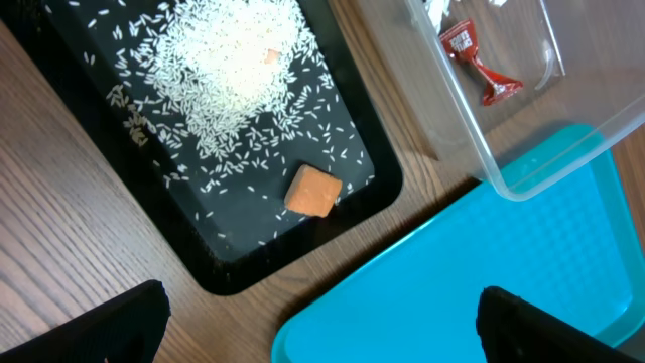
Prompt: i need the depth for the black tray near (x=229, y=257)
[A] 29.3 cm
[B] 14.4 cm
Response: A

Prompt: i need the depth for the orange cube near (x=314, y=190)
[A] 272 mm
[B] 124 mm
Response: A

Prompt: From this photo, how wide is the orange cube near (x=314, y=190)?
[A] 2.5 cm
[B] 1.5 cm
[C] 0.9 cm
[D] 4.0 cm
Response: D

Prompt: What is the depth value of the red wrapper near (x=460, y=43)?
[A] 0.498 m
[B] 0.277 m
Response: B

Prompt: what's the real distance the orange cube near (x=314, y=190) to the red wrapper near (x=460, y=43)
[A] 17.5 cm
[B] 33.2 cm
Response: A

